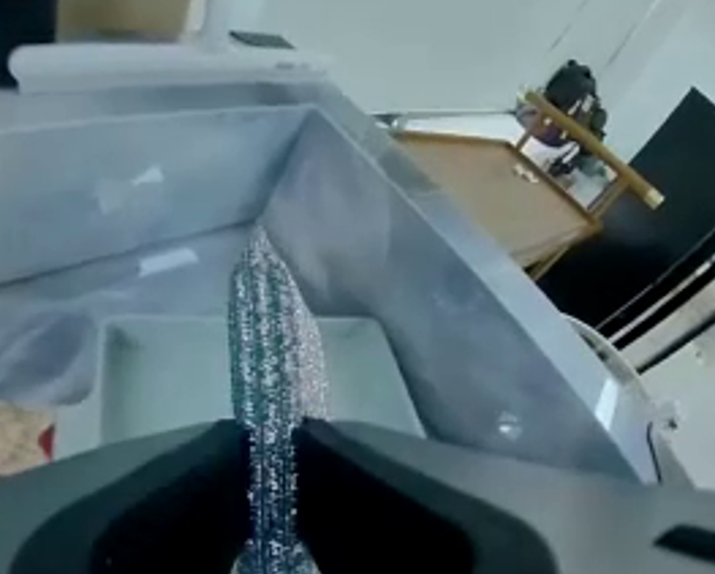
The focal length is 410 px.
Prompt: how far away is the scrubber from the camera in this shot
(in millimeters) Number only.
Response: 110

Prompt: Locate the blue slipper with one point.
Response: blue slipper not visible

